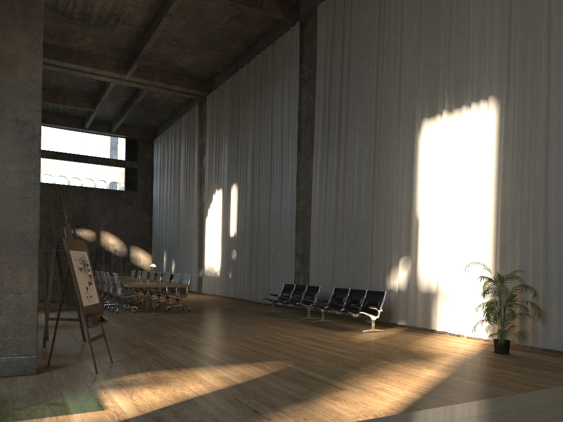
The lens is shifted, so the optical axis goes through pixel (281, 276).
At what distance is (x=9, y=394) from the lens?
454 centimetres

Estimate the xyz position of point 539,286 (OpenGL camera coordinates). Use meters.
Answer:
(4.20, -0.17, -7.85)

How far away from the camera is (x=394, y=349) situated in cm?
776

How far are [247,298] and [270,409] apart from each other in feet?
42.3

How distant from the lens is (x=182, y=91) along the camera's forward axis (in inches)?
836

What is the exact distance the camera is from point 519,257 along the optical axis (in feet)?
26.7

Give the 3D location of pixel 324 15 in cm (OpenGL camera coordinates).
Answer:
(119, 719, -1330)

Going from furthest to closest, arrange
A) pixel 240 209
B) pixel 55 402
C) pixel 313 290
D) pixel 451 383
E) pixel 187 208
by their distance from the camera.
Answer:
pixel 187 208 > pixel 240 209 > pixel 313 290 > pixel 451 383 > pixel 55 402

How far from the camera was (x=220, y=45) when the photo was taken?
17.7m

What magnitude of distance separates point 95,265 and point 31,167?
24.1 meters

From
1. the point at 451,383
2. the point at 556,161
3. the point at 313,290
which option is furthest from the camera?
the point at 313,290

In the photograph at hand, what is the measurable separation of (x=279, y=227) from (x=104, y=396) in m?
11.2

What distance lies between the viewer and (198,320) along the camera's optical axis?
11102mm

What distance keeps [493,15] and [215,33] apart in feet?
35.6

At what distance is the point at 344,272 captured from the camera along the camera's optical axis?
12434 millimetres

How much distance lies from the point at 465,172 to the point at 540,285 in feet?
8.55

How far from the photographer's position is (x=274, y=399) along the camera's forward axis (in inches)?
182

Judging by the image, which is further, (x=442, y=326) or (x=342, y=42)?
(x=342, y=42)

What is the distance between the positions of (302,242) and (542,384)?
9527mm

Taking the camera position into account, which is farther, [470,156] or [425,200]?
[425,200]

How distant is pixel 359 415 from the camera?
418 centimetres

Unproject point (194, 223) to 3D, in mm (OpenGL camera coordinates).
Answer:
(-3993, 2442, -22280)

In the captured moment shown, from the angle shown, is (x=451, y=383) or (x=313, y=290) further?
(x=313, y=290)
